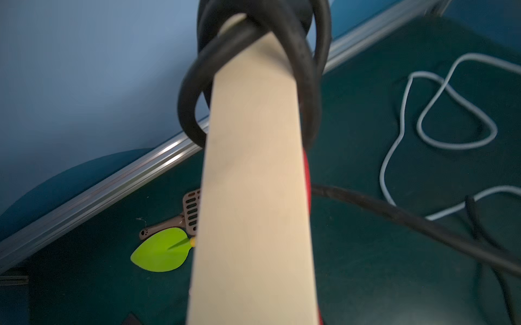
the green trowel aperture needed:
0.078 metres
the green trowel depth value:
0.319 metres
